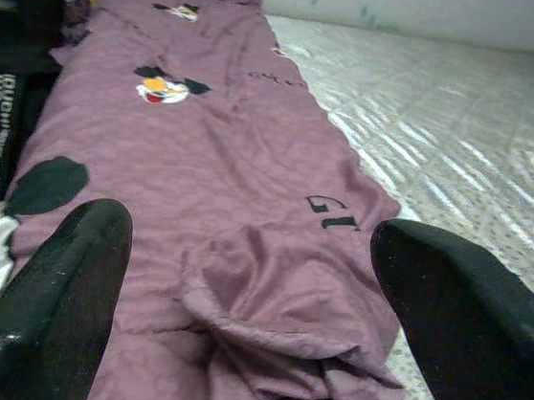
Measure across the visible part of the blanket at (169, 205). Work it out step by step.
Actual span ≈ 41.4 cm
Edge pixels: (8, 205), (397, 205)
Span in the image = 397 - 8 = 389 px
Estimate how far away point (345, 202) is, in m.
0.441
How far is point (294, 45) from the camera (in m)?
1.047
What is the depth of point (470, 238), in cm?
46.8
